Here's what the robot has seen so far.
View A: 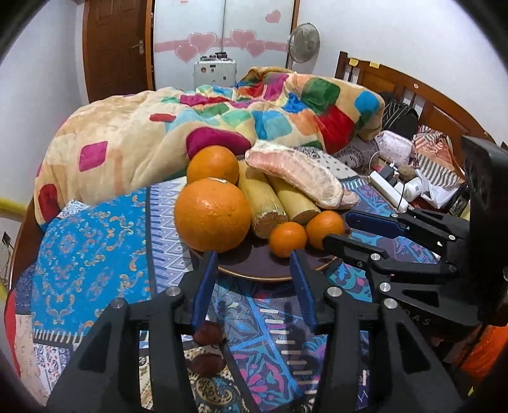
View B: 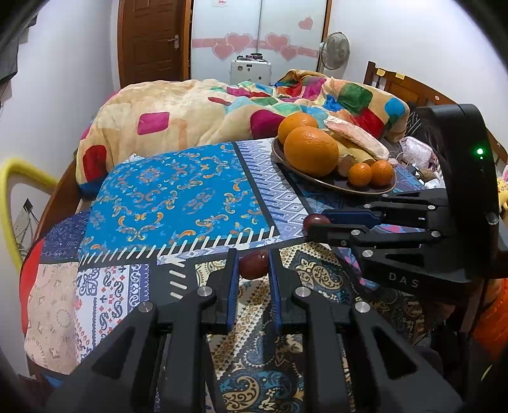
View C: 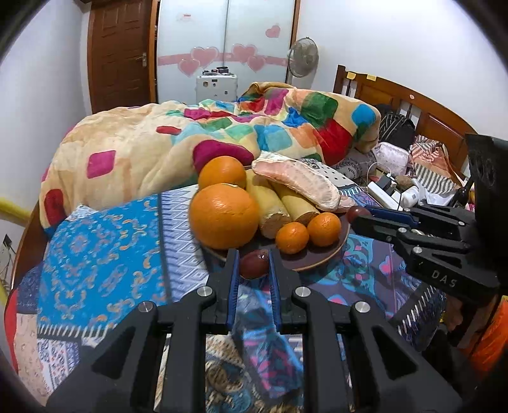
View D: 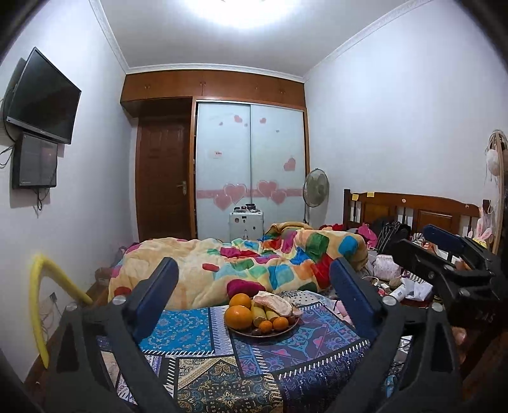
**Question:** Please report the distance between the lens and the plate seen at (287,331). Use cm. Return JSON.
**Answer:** {"result_cm": 37.2}

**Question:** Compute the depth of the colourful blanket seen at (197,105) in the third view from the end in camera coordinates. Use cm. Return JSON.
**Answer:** {"result_cm": 50.0}

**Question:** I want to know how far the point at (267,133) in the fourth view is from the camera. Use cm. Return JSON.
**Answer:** {"result_cm": 240.1}

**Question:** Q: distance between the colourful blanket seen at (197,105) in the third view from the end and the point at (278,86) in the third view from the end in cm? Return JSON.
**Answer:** {"result_cm": 73.3}

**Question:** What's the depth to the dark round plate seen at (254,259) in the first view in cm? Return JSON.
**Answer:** {"result_cm": 16.9}

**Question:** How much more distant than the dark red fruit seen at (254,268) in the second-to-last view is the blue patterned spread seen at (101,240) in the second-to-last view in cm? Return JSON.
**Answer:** {"result_cm": 6.7}

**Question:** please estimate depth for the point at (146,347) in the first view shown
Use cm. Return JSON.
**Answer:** {"result_cm": 10.7}

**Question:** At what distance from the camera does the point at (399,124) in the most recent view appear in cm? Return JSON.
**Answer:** {"result_cm": 113.5}

